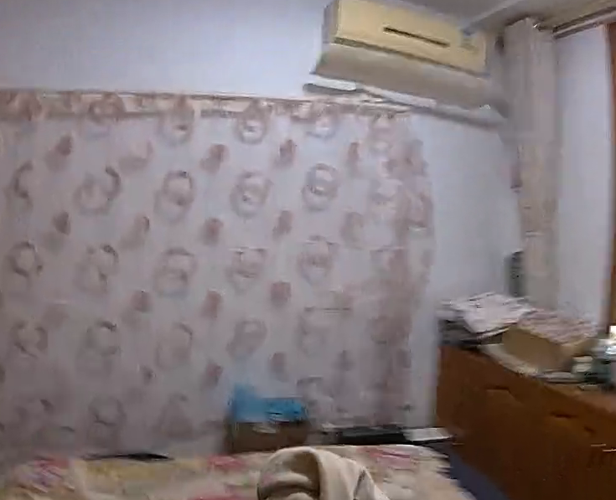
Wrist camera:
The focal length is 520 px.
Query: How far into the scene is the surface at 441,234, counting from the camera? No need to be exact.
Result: 2.6 meters
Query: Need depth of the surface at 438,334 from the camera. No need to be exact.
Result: 2.6 meters
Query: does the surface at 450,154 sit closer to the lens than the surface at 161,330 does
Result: No
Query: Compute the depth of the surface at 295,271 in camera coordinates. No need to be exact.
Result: 2.3 meters
